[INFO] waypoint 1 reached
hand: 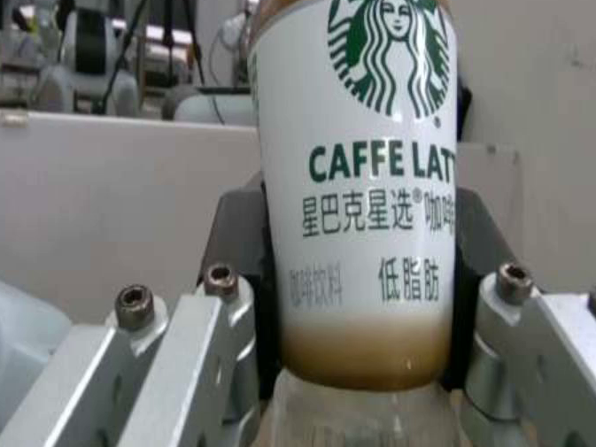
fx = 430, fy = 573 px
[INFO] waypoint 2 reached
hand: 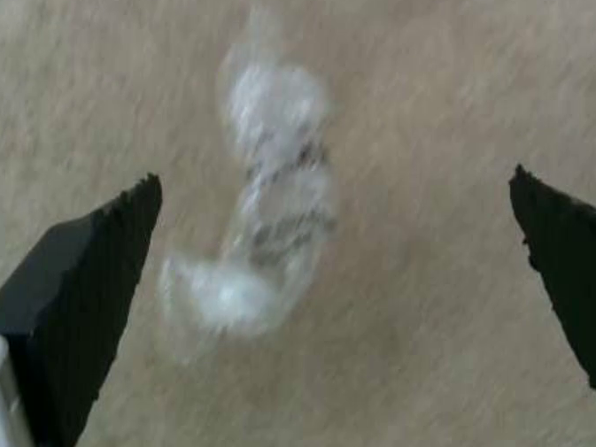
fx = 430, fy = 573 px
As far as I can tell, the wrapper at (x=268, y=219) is 0.28 m from the camera.
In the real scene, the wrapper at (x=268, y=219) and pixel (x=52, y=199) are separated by 0.18 m, point to point.
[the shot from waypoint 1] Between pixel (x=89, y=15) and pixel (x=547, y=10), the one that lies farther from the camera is pixel (x=89, y=15).
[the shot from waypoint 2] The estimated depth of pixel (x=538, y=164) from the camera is 0.31 m.
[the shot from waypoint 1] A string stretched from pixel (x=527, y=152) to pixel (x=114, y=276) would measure 1.44 m.
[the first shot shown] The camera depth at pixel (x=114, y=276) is 0.98 m.
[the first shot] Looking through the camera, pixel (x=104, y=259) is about 0.96 m away.
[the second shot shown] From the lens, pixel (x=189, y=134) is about 0.34 m away.
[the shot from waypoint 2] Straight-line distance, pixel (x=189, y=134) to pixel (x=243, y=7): 0.10 m.
